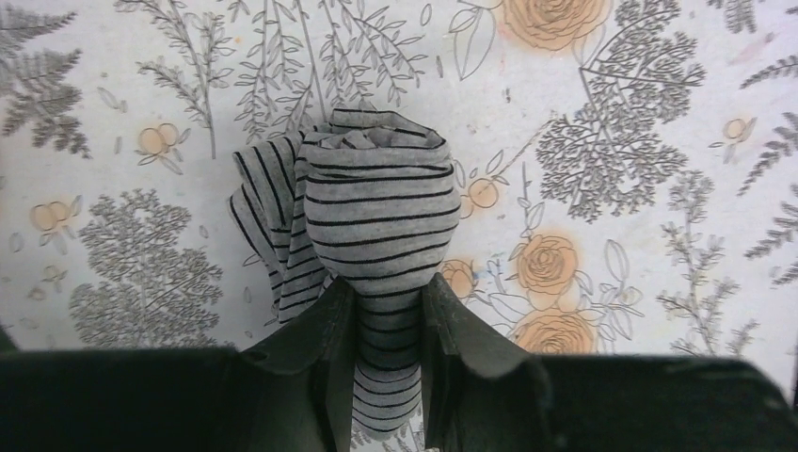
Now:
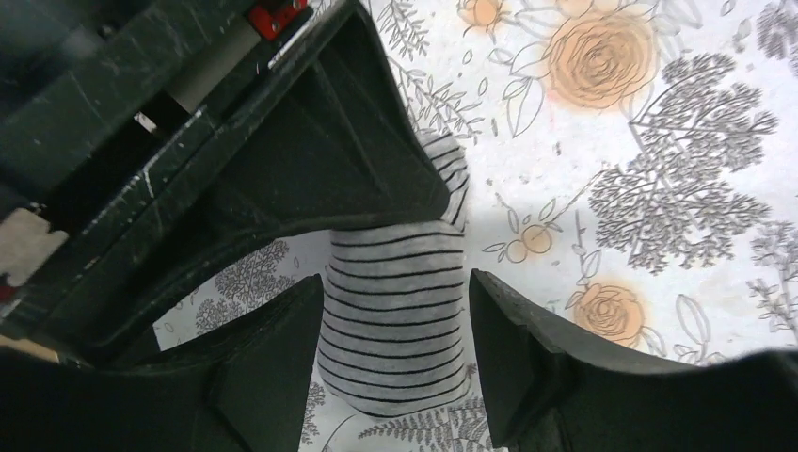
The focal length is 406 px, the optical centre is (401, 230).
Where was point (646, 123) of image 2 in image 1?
[596, 70]
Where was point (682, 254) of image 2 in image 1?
[614, 203]
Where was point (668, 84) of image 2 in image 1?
[619, 27]
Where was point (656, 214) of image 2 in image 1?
[596, 165]
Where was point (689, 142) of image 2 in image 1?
[631, 92]
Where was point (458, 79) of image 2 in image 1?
[396, 3]
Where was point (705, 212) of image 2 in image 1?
[637, 162]
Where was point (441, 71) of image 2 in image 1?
out of view
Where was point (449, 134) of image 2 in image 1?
[386, 73]
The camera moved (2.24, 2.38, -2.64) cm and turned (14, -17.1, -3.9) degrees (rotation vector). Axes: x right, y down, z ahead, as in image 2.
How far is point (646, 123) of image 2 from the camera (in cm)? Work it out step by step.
Same point in image 1: (596, 70)
Lens distortion: small
With the camera's turn undone = (596, 70) rotated by (-14, 17.1, 3.9) degrees = (764, 175)
Shift in x = 764 - 646 = 118 px
Pixels from centre = 764 - 401 = 363 px
Depth = (focal length × move right - pixels from centre × move ahead) / shift = (406 × 2.24 - 363 × (-2.64)) / 118 = (909.44 - (-958.32)) / 118 = 1867.76 / 118 = 15.8 cm
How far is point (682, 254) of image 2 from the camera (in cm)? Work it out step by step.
Same point in image 1: (614, 203)
Lens distortion: small
With the camera's turn undone = (614, 203) rotated by (-14, 17.1, 3.9) degrees = (810, 333)
Shift in x = 810 - 682 = 128 px
Pixels from centre = 810 - 401 = 409 px
Depth = (focal length × move right - pixels from centre × move ahead) / shift = (406 × 2.24 - 409 × (-2.64)) / 128 = (909.44 - (-1079.76)) / 128 = 1989.2 / 128 = 15.5 cm
